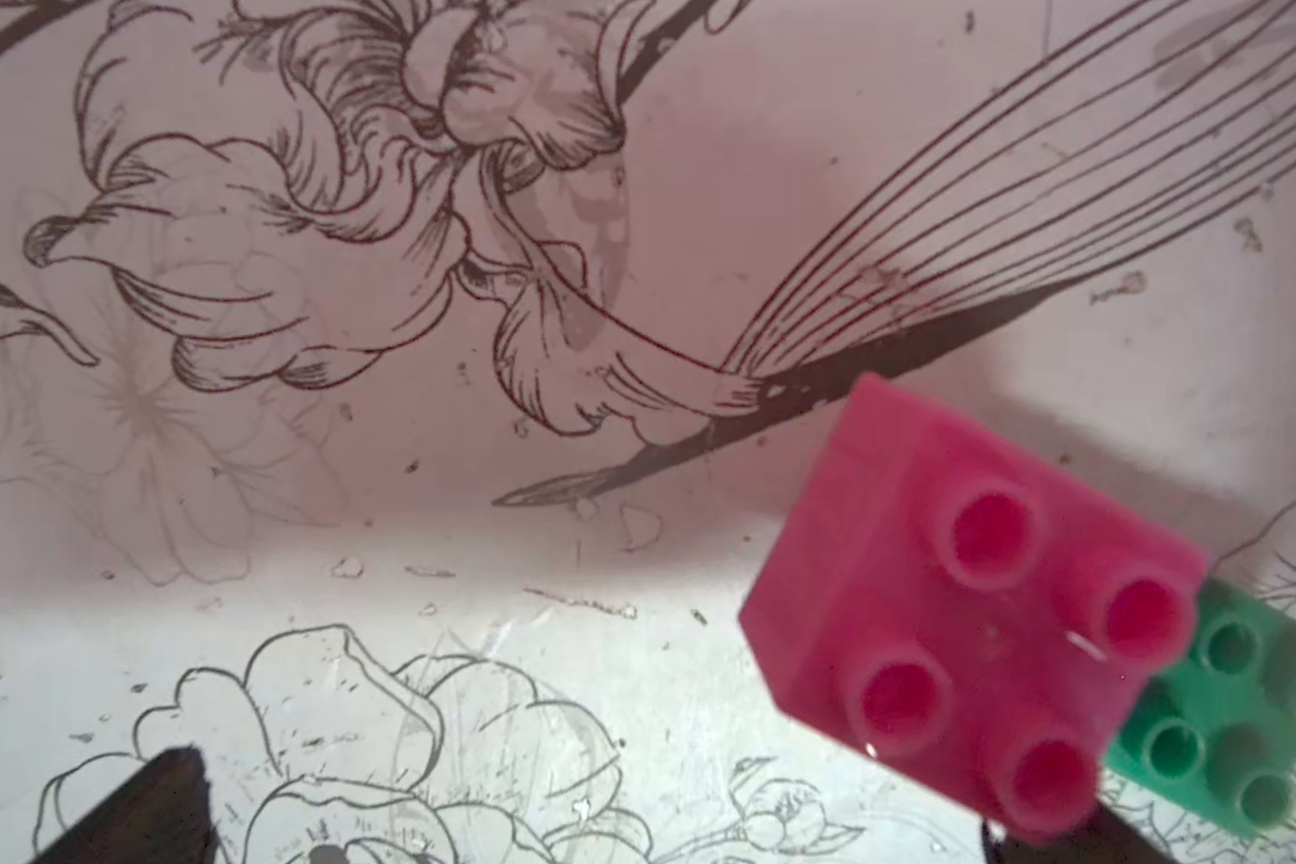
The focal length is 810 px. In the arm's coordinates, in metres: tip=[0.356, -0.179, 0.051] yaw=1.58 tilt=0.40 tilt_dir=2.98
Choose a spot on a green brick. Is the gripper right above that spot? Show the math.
Green brick: pixel (1239, 722)
Spot straight below the gripper: (595, 652)
Offset right in the picture ≈ 0.091 m
Offset up in the picture ≈ -0.002 m
Picture right, in the arm's axes = (cos(yaw), sin(yaw)) = (cos(1.58), sin(1.58)) = (-0.009, 1.000)
Picture up, in the arm's axes = (-sin(yaw), cos(yaw)) = (-1.000, -0.009)
Move = offset right × picture right + offset up × picture up = 0.091 × (-0.009, 1.000) + (-0.002) × (-1.000, -0.009) = (0.001, 0.091) m
Target = tip + move = (0.356, -0.179) + (0.001, 0.091) = (0.357, -0.088) m
Length of the move = √(0.001² + 0.091²) = 0.091 m
Lined up (within 0.02 m)? 0.091 ≥ 0.02, so no
